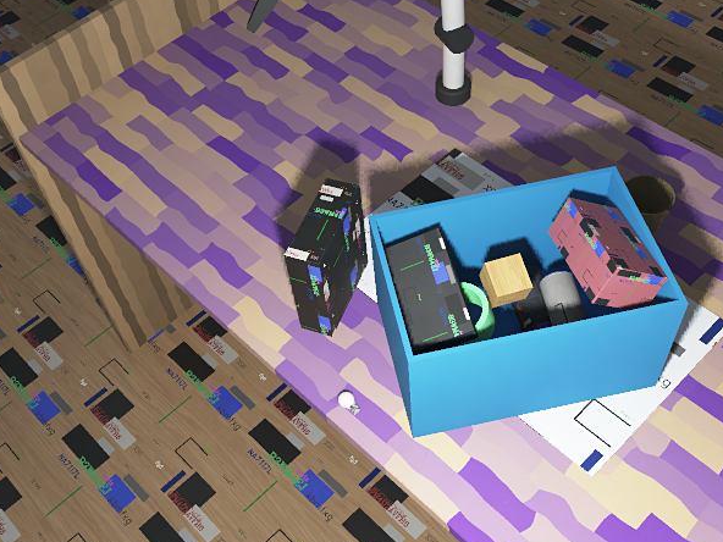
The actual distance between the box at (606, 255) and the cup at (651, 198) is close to 0.40 m.
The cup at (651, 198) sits 1.51 m from the camera.
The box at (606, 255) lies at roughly 1.17 m from the camera.
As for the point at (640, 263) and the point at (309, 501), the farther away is the point at (309, 501).
